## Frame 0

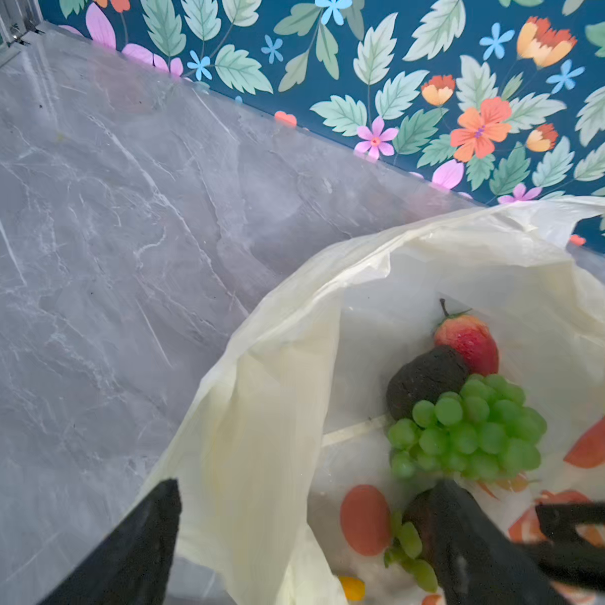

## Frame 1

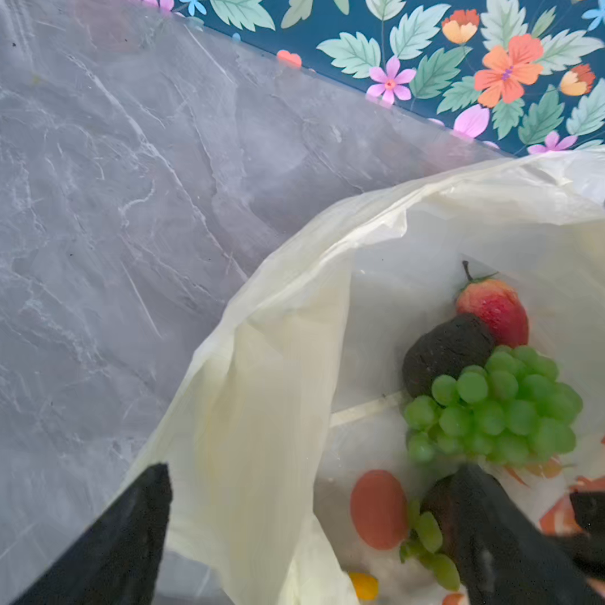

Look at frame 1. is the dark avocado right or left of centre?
right

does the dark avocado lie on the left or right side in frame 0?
right

